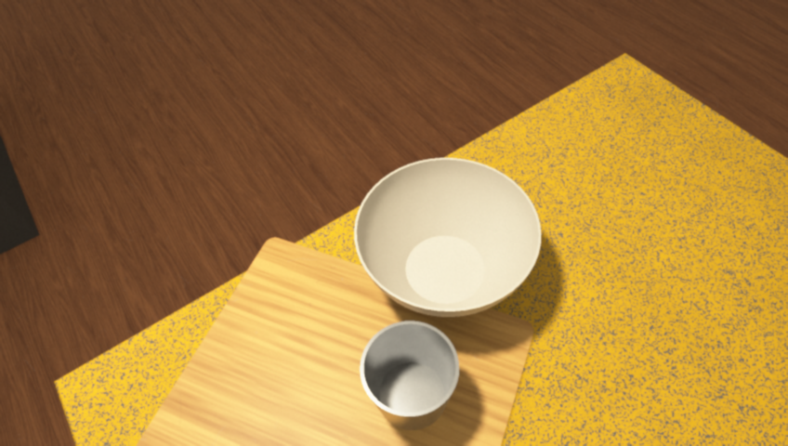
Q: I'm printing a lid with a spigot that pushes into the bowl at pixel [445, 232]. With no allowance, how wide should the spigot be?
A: About 157 mm
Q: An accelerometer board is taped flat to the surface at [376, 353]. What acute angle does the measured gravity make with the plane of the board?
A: About 7°
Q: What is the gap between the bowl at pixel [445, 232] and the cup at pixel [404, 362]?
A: About 9 mm
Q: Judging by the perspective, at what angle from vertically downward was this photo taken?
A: About 35°
